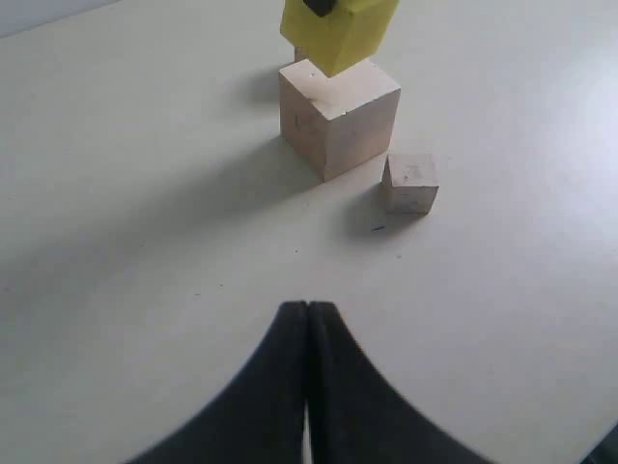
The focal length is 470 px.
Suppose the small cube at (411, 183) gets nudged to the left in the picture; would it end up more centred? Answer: Yes
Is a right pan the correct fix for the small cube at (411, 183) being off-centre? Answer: Yes
